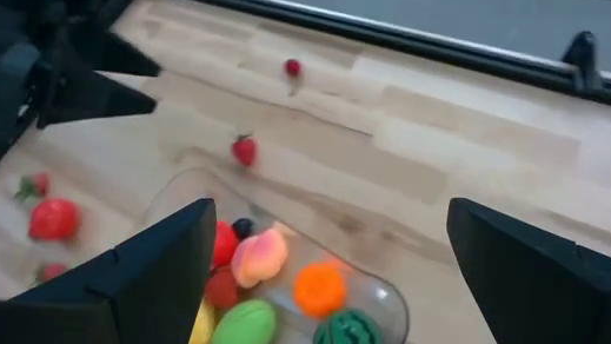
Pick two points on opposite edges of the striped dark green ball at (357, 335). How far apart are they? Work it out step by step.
Real size ≈ 5.8 cm
Edges: (314, 335), (382, 335)
Apparent size = 382 - 314 = 68 px
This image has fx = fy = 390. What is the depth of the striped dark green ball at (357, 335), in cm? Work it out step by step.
Depth = focal length * real size / apparent size = 390 * 5.8 / 68 = 33.3 cm
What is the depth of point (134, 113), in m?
0.290
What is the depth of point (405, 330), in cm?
36.6
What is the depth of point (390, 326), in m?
0.370
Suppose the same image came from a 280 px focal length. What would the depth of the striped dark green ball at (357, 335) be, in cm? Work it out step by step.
Depth = focal length * real size / apparent size = 280 * 5.8 / 68 = 23.9 cm
